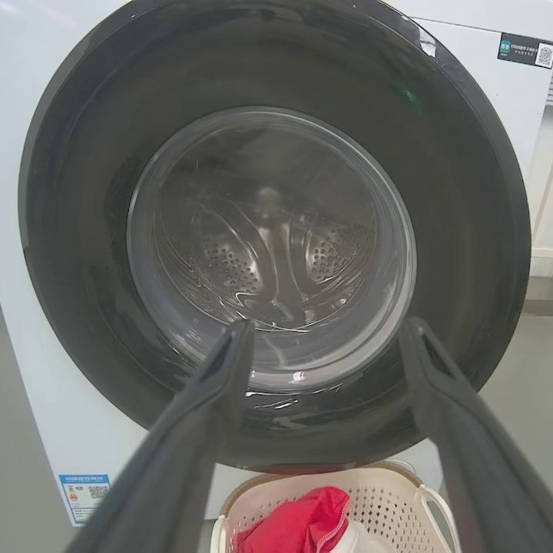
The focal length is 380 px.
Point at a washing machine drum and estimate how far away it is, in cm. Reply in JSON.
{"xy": [269, 179], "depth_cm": 41.5}
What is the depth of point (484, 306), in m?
0.35
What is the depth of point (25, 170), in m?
0.32
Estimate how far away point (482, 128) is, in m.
0.28
